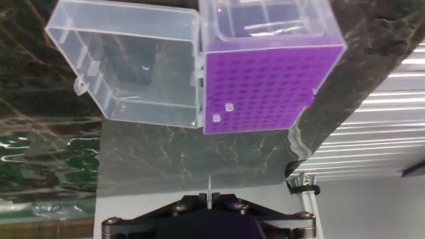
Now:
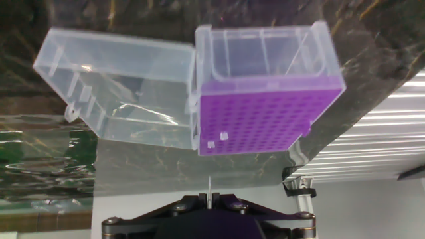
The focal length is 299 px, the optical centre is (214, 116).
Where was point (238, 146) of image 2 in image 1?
[243, 121]
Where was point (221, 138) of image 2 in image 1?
[226, 109]
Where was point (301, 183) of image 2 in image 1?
[305, 180]
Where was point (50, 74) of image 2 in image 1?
[62, 40]
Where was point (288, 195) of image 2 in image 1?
[292, 193]
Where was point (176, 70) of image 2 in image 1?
[183, 31]
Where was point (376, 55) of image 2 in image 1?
[375, 27]
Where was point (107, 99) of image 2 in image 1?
[114, 79]
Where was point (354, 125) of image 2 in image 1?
[356, 111]
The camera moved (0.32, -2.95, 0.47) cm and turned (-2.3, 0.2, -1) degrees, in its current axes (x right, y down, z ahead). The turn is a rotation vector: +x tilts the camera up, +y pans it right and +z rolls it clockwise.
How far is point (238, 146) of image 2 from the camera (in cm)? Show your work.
Same point in image 1: (243, 121)
Lens distortion: small
Without the rotation = (243, 121) rotated by (2.3, -0.2, 1) degrees = (242, 109)
Parallax in y = 109 - 146 = -37 px
Pixels from centre = 109 - 116 = -7 px
Depth = (focal length × move down - pixels from centre × move ahead) / parallax = (299 × (-2.95) - (-7) × 0.47) / (-37) = (-882.05 - (-3.29)) / (-37) = -878.76 / (-37) = 23.8 cm
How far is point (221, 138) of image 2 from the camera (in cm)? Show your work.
Same point in image 1: (226, 109)
Lens distortion: small
Without the rotation = (226, 109) rotated by (2.3, -0.2, 1) degrees = (225, 97)
Parallax in y = 97 - 138 = -41 px
Pixels from centre = 97 - 116 = -19 px
Depth = (focal length × move down - pixels from centre × move ahead) / parallax = (299 × (-2.95) - (-19) × 0.47) / (-41) = (-882.05 - (-8.93)) / (-41) = -873.12 / (-41) = 21.3 cm
